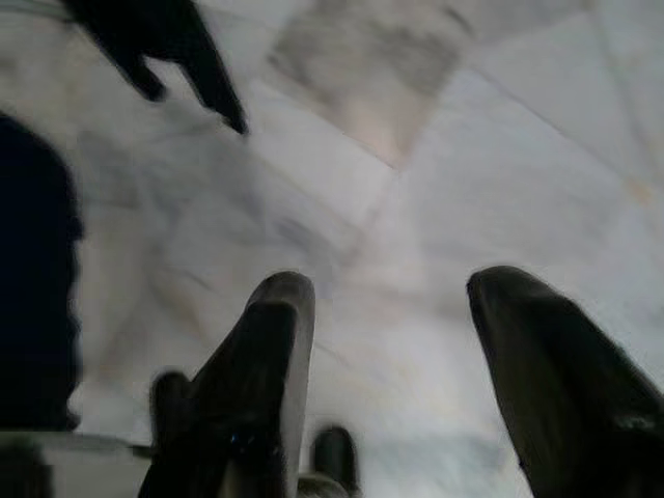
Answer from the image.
I'm trying to figure out if the point at (408, 143) or the point at (17, 60) is closer to the camera. Which?
Answer:
The point at (408, 143)
Do you think the point at (261, 337) or the point at (365, 383) is closer to the camera?
Answer:
The point at (261, 337)
If I'm looking through this camera, how far away is the point at (402, 221), in millimeters?
Answer:
About 627 mm
How far into the scene is the point at (326, 240), counting from the camera, in millimeters?
Answer:
About 630 mm
